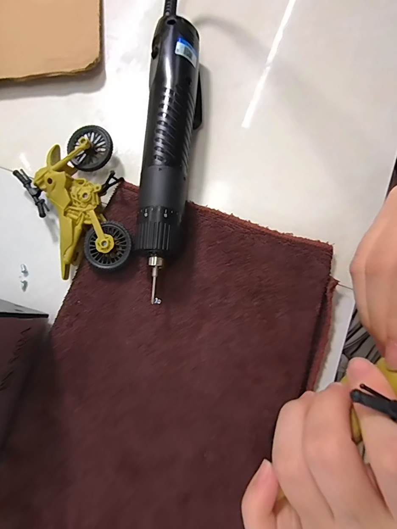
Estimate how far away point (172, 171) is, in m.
0.217
